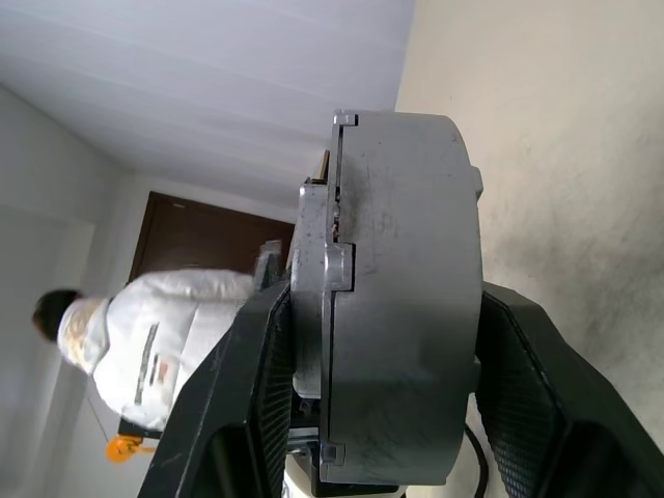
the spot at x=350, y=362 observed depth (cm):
8
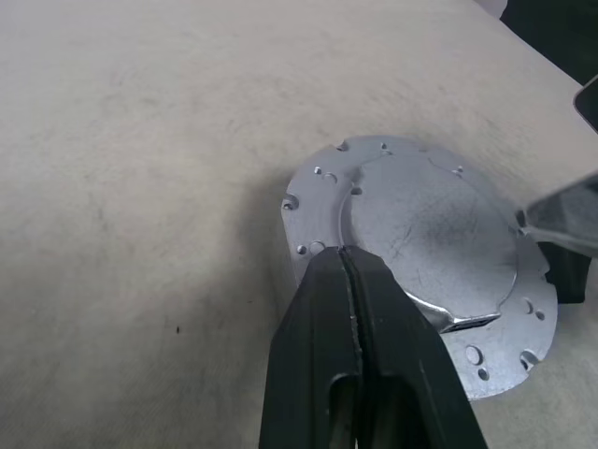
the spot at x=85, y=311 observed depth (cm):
11
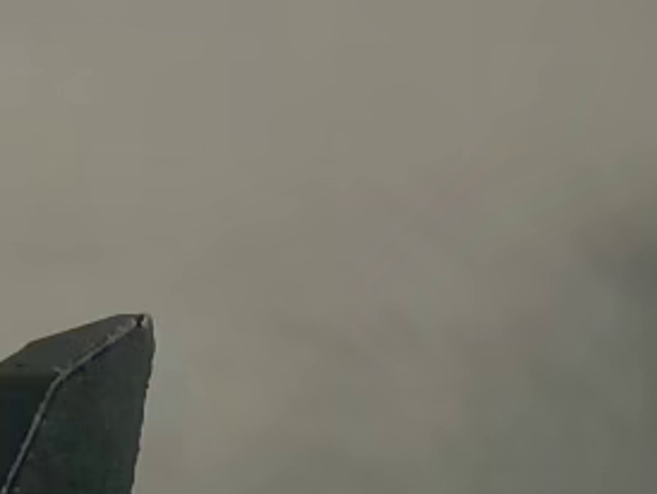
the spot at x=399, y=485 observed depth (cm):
20
